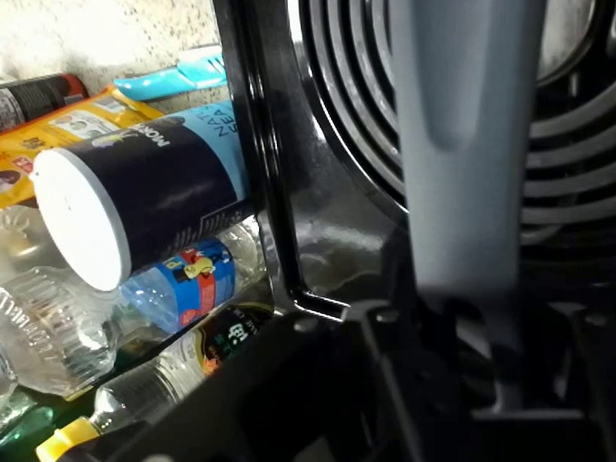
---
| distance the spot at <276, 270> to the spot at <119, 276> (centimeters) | 9.6 |
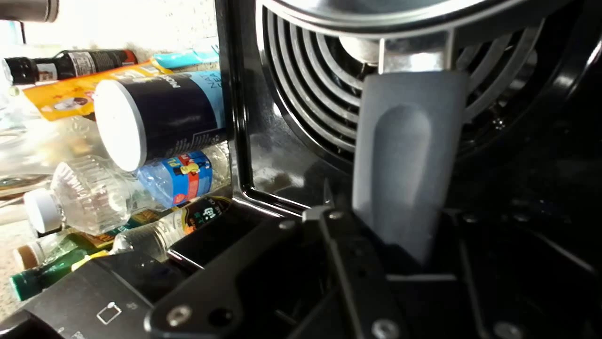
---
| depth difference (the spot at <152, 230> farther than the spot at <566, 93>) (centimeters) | 21.9 |
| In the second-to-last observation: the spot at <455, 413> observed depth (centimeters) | 8.5 |
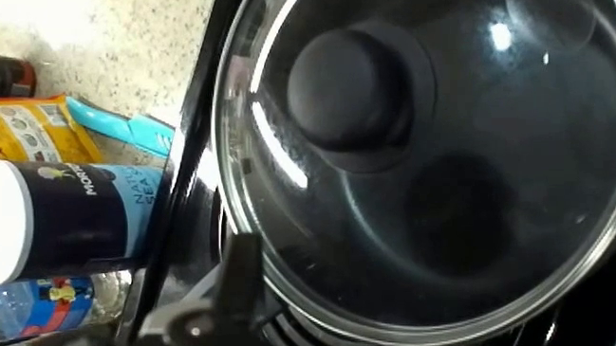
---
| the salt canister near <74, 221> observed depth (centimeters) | 48.1 |
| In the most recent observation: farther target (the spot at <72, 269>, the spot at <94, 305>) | spot at <94, 305> |
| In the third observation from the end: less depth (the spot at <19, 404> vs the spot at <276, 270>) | spot at <276, 270> |
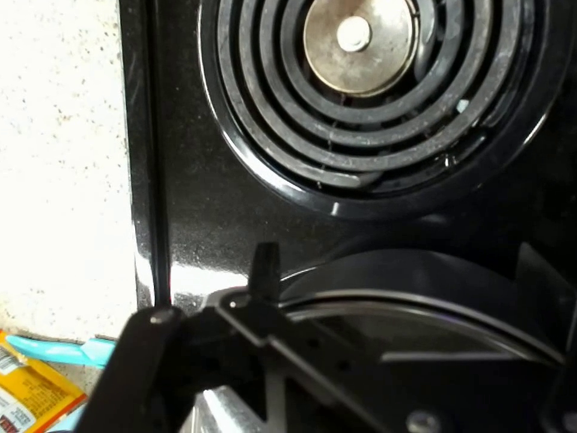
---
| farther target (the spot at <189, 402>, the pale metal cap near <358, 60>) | pale metal cap near <358, 60> |
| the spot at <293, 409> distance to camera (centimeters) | 10.0 |
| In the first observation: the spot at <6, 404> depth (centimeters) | 47.6 |
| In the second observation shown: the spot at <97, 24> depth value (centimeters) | 58.1 |
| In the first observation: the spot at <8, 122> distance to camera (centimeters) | 48.1 |
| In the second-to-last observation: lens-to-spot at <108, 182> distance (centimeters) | 51.4 |
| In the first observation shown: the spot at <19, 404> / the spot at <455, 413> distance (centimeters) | 47.7 |
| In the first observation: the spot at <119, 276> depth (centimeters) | 31.9 |
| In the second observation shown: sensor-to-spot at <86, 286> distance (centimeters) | 25.1 |
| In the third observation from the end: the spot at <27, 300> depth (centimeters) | 42.8 |
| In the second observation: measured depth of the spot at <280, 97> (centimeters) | 30.4 |
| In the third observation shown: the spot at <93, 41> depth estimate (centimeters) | 64.7 |
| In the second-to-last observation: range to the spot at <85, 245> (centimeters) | 49.2 |
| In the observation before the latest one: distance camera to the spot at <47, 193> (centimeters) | 47.1 |
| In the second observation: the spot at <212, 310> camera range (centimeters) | 8.8 |
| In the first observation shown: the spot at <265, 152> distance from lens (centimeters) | 32.5 |
